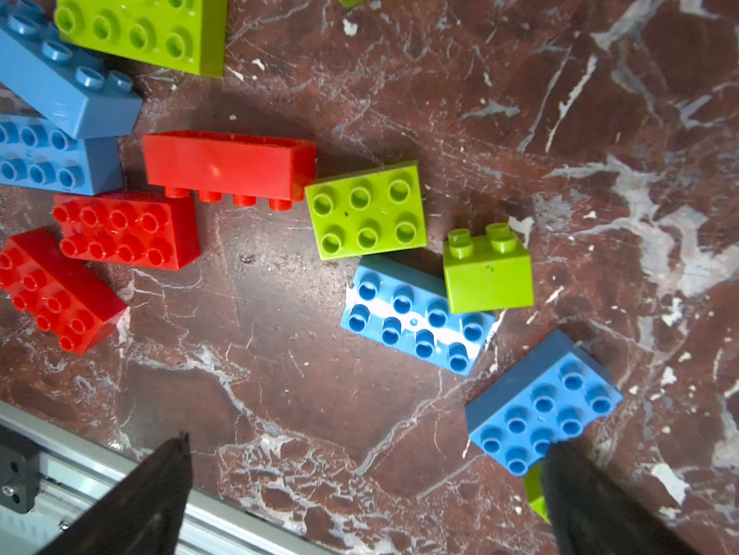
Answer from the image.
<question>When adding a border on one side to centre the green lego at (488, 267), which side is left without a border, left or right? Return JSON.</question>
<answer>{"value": "left"}</answer>
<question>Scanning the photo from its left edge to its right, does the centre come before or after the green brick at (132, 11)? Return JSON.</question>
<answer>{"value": "after"}</answer>
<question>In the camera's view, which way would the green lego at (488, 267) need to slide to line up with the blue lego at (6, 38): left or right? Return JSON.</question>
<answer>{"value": "left"}</answer>
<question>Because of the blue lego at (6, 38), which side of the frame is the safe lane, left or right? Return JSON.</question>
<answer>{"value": "right"}</answer>
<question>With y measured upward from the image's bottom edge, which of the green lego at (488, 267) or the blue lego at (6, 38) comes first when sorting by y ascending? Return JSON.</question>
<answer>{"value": "the green lego"}</answer>
